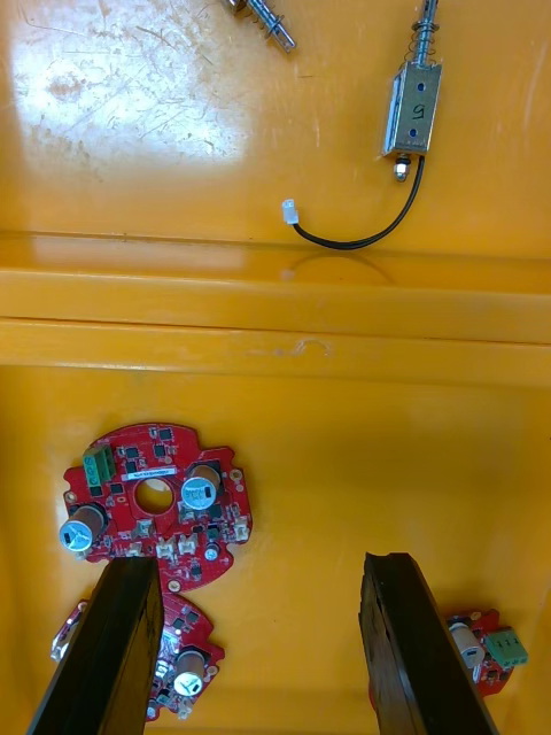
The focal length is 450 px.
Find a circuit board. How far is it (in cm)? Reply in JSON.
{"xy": [209, 503], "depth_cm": 20.4}
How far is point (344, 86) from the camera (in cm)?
17.2
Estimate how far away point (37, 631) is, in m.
0.260
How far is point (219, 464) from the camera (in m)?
0.217
